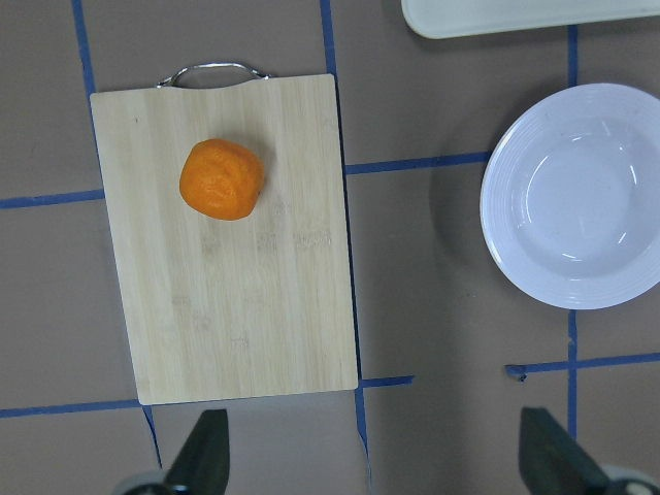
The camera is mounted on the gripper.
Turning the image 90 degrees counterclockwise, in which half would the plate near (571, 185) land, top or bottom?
top
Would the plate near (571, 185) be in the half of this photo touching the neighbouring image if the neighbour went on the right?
yes
